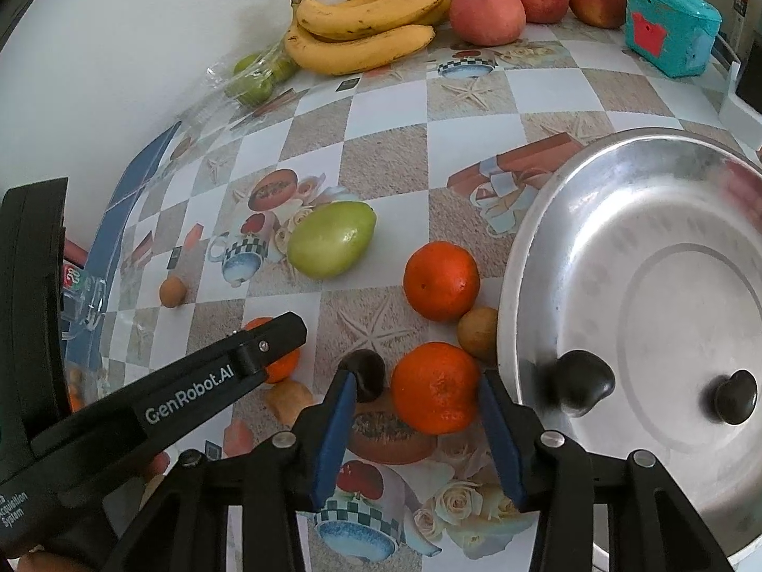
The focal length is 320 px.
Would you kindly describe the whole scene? A black gripper reaches over a table covered with a decorated tablecloth, where orange, green, brown and dark fruit-like items are scattered. A shiny round metal plate holding some dark items is on the right. Bananas, reddish round fruits and a teal container sit toward the back.
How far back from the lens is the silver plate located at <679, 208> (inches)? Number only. 6
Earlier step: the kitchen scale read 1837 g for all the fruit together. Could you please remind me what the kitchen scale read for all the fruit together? 1837 g
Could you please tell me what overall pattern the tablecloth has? Checkered, with printed pictures
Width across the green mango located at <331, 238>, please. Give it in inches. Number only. 2
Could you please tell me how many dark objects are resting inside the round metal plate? Two dark objects
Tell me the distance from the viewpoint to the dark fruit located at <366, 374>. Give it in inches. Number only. 6
